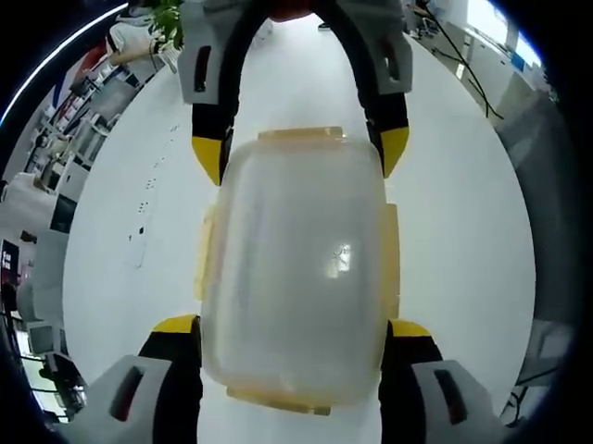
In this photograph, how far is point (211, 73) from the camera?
0.068 m

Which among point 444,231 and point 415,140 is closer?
point 444,231

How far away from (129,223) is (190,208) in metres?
0.155

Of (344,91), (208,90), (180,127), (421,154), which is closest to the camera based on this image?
(208,90)

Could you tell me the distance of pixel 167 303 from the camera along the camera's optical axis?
7.46 inches

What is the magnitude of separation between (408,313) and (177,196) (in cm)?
30.1

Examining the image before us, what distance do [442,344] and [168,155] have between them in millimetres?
454

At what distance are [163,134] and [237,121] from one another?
192mm

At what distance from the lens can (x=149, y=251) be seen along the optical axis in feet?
0.715

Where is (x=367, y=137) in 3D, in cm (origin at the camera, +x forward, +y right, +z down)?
(20.2, 8.6, -10.8)

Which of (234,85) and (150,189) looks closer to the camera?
(234,85)

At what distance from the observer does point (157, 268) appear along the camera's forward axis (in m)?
0.206

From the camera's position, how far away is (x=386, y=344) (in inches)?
3.01

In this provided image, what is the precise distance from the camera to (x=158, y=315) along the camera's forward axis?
187mm

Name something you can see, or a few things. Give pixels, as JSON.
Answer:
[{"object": "clear plastic food container", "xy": [295, 268]}, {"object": "green plant", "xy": [164, 18]}, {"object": "black cable", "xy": [464, 68]}, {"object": "white table", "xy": [463, 240]}]

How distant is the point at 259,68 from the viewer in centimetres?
30.6

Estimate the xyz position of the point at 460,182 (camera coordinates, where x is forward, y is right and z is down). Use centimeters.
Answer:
(16.4, 19.4, -5.4)

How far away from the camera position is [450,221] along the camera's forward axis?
6.12 inches
